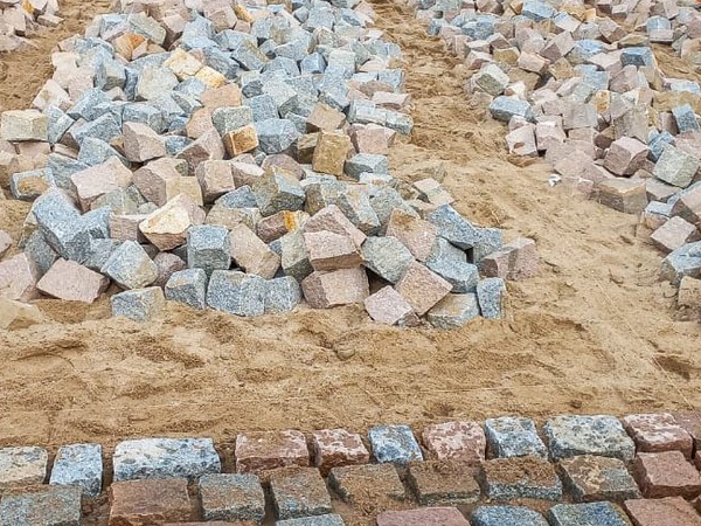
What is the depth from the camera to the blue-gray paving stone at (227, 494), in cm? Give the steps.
Edges: (198, 496), (264, 496)
Real size parallel to the image plane ≈ 20.1 cm
Size in pixels = 264 - 198 = 66 px
Focal length ≈ 870 px
Depth = focal length × real size / size in pixels = 870 × 20.1 / 66 = 265.0 cm
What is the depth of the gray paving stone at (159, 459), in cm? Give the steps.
Edges: (111, 460), (219, 457)
Real size parallel to the image plane ≈ 35.0 cm
Size in pixels = √((219 - 111)² + (460 - 457)²) = 108 px
Depth = focal length × real size / size in pixels = 870 × 35.0 / 108 = 281.9 cm
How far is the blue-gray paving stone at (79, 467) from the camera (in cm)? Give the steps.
Edges: (50, 470), (103, 470)
Real size parallel to the image plane ≈ 16.6 cm
Size in pixels = 103 - 50 = 53 px
Depth = focal length × real size / size in pixels = 870 × 16.6 / 53 = 272.5 cm
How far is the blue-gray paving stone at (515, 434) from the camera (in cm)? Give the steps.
Edges: (487, 443), (543, 442)
Real size parallel to the image plane ≈ 19.4 cm
Size in pixels = √((543 - 487)² + (443 - 442)²) = 56 px
Depth = focal length × real size / size in pixels = 870 × 19.4 / 56 = 301.4 cm
